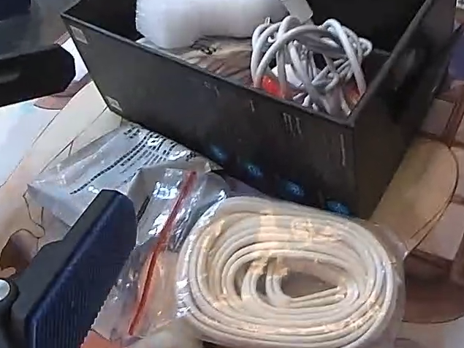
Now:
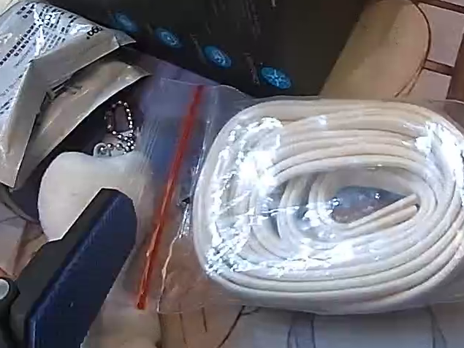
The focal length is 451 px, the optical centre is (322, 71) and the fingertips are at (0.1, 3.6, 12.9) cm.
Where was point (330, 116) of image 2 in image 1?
[371, 234]
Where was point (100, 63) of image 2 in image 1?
[195, 181]
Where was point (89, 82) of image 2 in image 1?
[185, 193]
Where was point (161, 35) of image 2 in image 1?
[248, 167]
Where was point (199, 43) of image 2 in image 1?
[280, 178]
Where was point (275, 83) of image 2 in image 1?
[337, 211]
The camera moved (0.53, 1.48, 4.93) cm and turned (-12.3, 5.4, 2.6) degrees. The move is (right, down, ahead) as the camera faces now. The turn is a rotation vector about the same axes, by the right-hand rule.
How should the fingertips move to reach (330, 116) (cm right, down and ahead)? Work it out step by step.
Same point in image 1: (371, 234)
Lens distortion: too large to triangulate
Depth by eye ≈ 12.5 cm
Right of the camera = (x − centre x) × depth / focal length = (330 − 322) × 12.5 / 451 = 0.2 cm
Down from the camera = (y − centre y) × depth / focal length = (116 − 71) × 12.5 / 451 = 1.2 cm
From the fingertips = (right, down, depth) − fingertips = (0.2, 1.2, 12.5) − (0.1, 3.6, 12.9) = (0.1, -2.4, -0.4) cm
Between the fingers? no
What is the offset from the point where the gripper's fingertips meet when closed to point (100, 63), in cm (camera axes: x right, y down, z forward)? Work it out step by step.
Same point in image 1: (195, 181)
Lens distortion: too large to triangulate
Depth by eye ≈ 15.8 cm
Right of the camera ≈ -8.5 cm
Down from the camera ≈ -0.3 cm
From the fingertips = (right, down, depth) − fingertips = (-8.5, -0.3, 15.8) − (0.1, 3.6, 12.9) = (-8.6, -3.9, 2.9) cm
Between the fingers? no
